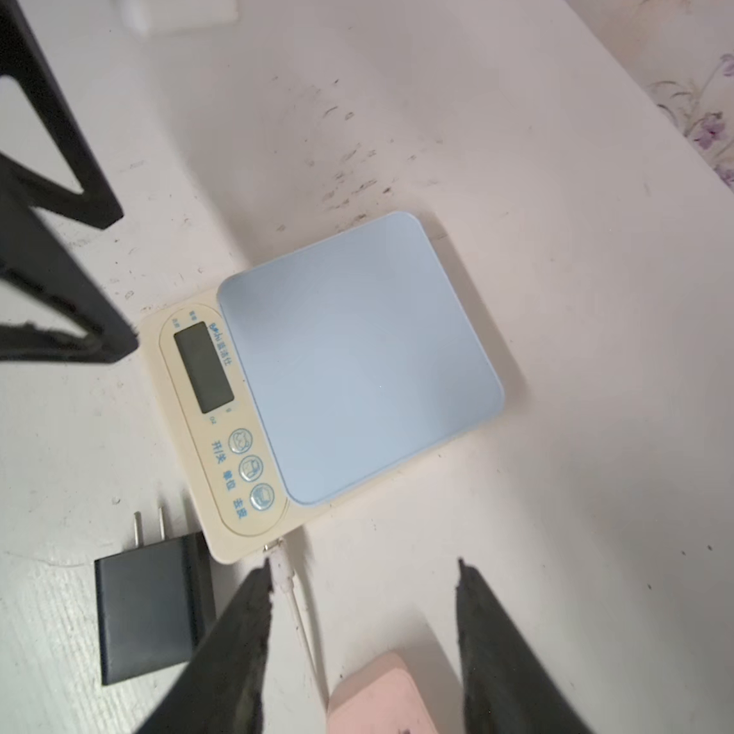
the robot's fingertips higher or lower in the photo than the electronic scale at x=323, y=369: lower
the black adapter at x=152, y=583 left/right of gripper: left
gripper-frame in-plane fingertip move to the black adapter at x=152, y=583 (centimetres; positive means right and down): [-9.9, 9.6]
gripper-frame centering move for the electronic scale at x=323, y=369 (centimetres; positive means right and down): [-2.1, 2.5]
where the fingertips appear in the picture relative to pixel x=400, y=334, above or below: below
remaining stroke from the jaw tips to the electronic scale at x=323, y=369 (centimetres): 13.9
